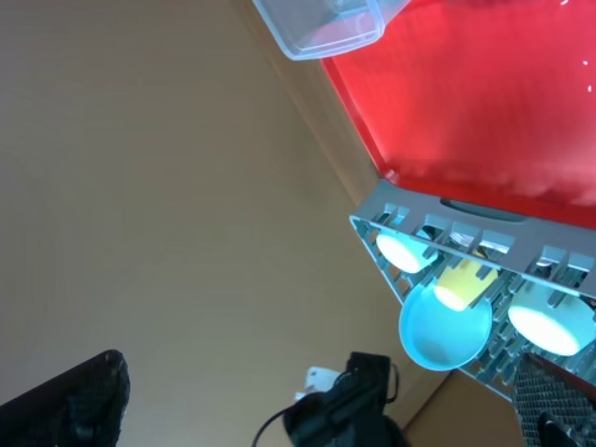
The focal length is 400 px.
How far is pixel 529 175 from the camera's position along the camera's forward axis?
48.2 centimetres

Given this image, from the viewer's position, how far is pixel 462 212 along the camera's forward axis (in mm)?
585

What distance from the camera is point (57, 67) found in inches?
23.88

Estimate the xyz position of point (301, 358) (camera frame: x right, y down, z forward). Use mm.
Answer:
(9, 320, 958)

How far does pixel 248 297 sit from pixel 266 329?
0.094 m

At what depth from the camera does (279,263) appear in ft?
2.864

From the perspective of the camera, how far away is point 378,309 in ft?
3.474

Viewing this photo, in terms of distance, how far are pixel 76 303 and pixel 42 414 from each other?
707mm

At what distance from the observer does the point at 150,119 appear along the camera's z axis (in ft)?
2.242

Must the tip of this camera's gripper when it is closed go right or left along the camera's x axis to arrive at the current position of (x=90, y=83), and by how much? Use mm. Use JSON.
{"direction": "left", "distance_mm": 322}

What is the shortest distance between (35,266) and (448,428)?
40.47 inches

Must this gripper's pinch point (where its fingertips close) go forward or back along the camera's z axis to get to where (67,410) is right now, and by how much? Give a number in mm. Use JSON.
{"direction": "back", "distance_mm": 20}

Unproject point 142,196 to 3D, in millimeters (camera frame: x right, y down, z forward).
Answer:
(-265, -46, 704)

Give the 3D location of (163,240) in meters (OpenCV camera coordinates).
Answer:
(-0.240, 0.030, 0.737)

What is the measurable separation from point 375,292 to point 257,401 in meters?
0.390

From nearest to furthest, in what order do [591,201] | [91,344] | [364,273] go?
[591,201] < [91,344] < [364,273]

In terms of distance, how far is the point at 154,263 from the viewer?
73.8 centimetres

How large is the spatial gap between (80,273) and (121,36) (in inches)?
15.18

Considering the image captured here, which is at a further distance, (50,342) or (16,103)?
(50,342)

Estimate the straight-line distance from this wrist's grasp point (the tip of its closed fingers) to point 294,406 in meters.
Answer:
0.484

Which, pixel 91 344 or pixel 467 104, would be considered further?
pixel 91 344

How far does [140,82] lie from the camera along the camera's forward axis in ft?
2.178

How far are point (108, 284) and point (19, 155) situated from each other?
0.795 ft

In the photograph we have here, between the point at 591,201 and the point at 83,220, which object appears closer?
the point at 591,201

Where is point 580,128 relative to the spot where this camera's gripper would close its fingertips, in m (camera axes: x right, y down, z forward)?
(0.280, -0.130, 0.293)

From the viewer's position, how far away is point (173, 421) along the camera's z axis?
2.704ft

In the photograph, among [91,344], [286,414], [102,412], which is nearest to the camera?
[102,412]
